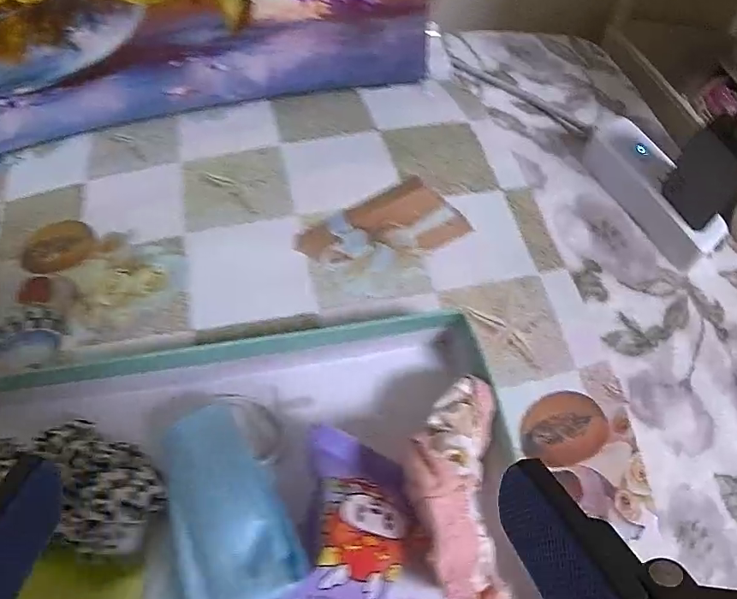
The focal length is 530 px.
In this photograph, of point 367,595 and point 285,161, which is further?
point 285,161

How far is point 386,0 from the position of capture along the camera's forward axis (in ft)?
1.073

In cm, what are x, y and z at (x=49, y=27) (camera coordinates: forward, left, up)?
(26.9, 20.4, 18.6)

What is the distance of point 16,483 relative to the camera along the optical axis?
0.078 m

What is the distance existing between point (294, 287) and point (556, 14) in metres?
0.402

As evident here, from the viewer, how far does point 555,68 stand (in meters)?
0.413

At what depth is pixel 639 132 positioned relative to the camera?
1.109ft

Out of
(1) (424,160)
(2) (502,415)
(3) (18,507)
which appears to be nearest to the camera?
(3) (18,507)

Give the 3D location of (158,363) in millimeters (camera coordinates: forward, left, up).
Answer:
(227, 96, -30)

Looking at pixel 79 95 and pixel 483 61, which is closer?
pixel 79 95

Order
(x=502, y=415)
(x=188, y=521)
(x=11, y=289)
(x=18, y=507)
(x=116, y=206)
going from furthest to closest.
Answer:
(x=116, y=206) → (x=11, y=289) → (x=502, y=415) → (x=188, y=521) → (x=18, y=507)

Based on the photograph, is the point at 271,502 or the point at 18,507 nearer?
the point at 18,507

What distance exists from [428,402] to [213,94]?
0.254 metres

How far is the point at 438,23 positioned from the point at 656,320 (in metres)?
0.311

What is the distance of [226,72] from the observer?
1.093 feet

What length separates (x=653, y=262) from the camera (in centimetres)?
31.7

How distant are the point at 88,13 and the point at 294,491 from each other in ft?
1.045

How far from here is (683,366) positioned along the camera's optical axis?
28.0 centimetres

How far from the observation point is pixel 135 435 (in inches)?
8.88

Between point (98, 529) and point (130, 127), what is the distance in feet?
0.915

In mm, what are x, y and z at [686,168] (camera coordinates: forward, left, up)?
(282, -205, 81)

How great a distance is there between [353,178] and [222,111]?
0.113 metres

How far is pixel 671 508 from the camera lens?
23.8cm
